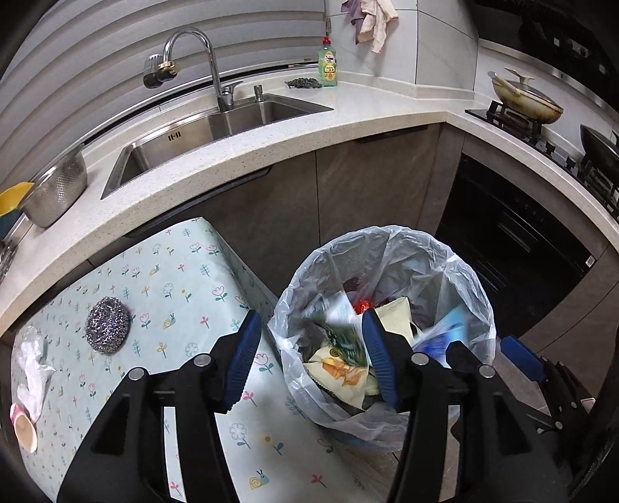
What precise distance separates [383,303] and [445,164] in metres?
0.609

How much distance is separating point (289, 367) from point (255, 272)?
0.408 metres

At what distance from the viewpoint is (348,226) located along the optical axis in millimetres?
687

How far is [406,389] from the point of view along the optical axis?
66 mm

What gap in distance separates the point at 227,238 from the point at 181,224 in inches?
4.80

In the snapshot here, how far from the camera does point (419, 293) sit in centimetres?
34.4

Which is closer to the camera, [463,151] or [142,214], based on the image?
[142,214]

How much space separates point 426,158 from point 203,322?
0.796 meters

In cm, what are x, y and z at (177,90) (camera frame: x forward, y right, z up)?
(63.3, -49.2, 59.8)

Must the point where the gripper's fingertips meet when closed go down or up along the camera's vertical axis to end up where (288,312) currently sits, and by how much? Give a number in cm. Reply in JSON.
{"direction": "down", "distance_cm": 2.7}

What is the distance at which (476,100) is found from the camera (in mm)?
827

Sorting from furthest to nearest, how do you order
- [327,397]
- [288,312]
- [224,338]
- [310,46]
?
[310,46] > [288,312] > [327,397] > [224,338]

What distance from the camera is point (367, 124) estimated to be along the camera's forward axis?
46.4cm

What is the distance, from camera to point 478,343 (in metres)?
0.209

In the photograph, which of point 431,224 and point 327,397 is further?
point 431,224

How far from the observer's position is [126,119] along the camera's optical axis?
58.2cm

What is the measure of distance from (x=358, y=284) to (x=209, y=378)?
34.2 centimetres

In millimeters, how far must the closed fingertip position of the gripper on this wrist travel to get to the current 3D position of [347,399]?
115

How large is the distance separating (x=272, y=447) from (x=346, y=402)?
77 millimetres

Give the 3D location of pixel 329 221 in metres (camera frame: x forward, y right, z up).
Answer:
(0.621, 0.050, 0.077)

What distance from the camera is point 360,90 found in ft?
2.336

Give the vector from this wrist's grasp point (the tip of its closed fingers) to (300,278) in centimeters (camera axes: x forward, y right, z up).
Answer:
(12.9, -1.0, 0.6)

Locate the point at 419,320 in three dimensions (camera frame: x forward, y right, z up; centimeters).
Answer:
(36.3, 18.5, -11.7)

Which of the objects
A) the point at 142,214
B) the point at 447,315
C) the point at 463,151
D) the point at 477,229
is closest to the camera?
the point at 447,315

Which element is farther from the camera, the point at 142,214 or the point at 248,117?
the point at 248,117

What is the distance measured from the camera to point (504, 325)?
0.725 m

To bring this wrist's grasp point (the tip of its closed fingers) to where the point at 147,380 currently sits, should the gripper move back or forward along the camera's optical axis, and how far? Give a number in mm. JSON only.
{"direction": "back", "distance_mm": 69}
